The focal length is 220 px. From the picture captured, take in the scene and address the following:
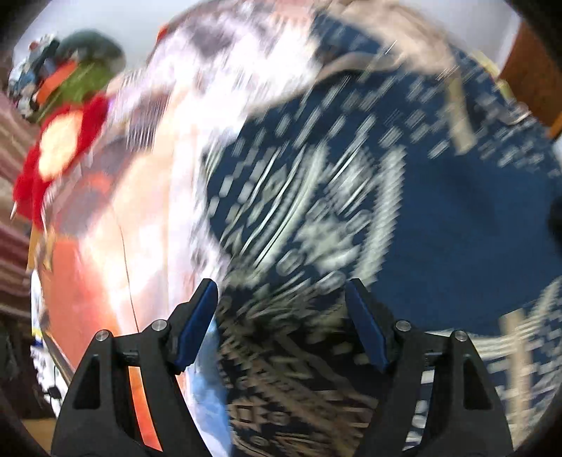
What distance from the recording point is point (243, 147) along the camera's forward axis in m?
0.193

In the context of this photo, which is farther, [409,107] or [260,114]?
[260,114]

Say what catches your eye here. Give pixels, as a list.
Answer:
- red plush (56, 151)

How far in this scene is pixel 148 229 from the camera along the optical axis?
154 mm

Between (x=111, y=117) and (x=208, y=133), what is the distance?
0.219 m

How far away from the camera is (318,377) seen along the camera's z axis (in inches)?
4.48

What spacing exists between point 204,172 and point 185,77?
0.147 meters

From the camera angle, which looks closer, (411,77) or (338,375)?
(338,375)

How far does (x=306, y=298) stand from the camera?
139 millimetres

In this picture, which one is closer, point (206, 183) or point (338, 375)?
point (338, 375)

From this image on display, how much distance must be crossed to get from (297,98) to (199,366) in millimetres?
259

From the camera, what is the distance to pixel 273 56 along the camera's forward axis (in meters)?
0.196

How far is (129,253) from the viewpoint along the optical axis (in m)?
0.140

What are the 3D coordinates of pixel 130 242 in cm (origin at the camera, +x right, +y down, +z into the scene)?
(-12.1, 1.2, 14.3)

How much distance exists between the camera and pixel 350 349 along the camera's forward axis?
115mm

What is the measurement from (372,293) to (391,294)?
13mm

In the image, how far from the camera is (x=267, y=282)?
0.146 metres

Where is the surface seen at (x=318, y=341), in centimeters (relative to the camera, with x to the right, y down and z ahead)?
(2.4, 7.5, 12.5)
